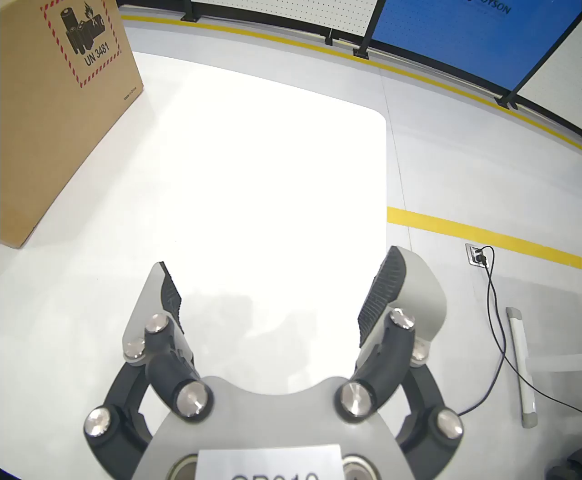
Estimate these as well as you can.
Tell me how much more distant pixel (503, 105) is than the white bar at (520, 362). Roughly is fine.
Roughly 102 cm farther from the camera.
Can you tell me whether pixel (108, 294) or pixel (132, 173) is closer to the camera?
Going with pixel (108, 294).
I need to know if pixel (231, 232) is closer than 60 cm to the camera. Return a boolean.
True
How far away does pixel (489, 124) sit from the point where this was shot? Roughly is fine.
Pixel (489, 124) sits about 161 cm away.
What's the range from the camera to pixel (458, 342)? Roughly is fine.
Roughly 81 cm from the viewpoint.
